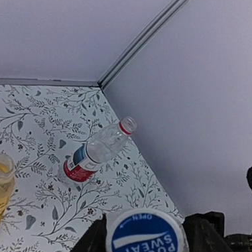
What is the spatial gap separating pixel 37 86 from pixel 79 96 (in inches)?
5.92

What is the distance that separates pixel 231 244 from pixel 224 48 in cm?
63.8

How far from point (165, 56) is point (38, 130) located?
47.4 centimetres

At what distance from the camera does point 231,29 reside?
595mm

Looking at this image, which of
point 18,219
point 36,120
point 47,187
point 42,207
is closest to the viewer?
point 18,219

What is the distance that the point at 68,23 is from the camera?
0.54 meters

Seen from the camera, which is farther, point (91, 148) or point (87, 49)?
point (87, 49)

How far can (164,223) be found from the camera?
81 mm

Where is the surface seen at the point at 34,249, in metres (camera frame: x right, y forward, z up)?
(-0.176, 0.360, -0.229)

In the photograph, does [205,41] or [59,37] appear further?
[205,41]

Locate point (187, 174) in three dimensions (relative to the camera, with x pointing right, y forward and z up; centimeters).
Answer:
(20.5, 73.5, -16.4)

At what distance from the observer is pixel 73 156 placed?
45.8 cm

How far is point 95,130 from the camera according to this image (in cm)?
68.2

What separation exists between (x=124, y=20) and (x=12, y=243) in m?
0.65

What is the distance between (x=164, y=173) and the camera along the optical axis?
0.79m

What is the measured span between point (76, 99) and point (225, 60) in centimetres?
48.3

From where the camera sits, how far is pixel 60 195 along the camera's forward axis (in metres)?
0.47

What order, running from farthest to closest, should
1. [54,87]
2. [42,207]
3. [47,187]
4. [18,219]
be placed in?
[54,87] → [47,187] → [42,207] → [18,219]

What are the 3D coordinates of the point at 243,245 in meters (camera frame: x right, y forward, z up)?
(0.067, 0.109, -0.072)

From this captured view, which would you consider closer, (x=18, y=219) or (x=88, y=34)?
(x=18, y=219)

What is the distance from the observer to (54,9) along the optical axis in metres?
0.47

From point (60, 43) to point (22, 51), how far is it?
113 millimetres

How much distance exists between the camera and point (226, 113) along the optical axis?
0.64m
